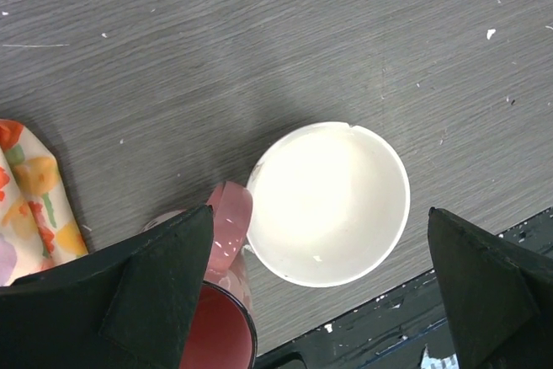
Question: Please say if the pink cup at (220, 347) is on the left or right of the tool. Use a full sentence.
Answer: Measured against the claw, the pink cup at (220, 347) lies left.

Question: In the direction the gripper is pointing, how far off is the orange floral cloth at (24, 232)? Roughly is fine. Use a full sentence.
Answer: Along the tool axis, the orange floral cloth at (24, 232) sits beyond the tool tip by 3 centimetres.

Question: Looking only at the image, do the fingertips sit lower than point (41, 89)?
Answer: Yes.

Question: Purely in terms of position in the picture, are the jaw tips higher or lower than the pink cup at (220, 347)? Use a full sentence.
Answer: In the picture, the jaw tips appear higher than the pink cup at (220, 347).

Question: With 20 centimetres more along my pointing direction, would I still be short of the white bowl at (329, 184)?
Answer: No.

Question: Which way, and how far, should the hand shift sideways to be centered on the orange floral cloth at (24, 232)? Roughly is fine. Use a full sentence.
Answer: The horizontal offset in the image from the tool tip to the orange floral cloth at (24, 232) is 18 centimetres left.

